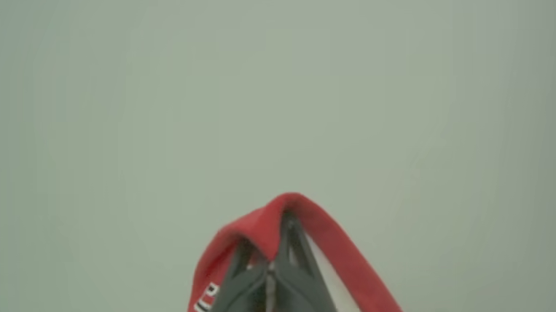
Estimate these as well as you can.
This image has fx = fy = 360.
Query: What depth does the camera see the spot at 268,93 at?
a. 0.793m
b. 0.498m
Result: b. 0.498m
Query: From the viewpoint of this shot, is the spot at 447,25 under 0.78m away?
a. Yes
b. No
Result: a. Yes
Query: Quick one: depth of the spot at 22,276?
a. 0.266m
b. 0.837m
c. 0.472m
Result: c. 0.472m
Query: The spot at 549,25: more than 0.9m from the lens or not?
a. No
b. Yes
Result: a. No
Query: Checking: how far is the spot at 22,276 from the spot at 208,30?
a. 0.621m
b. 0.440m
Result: b. 0.440m
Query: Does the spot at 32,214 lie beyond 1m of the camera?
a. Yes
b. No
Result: b. No
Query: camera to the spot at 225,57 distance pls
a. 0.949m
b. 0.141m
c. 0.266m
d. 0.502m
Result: d. 0.502m
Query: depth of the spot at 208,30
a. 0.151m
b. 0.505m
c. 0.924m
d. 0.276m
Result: b. 0.505m
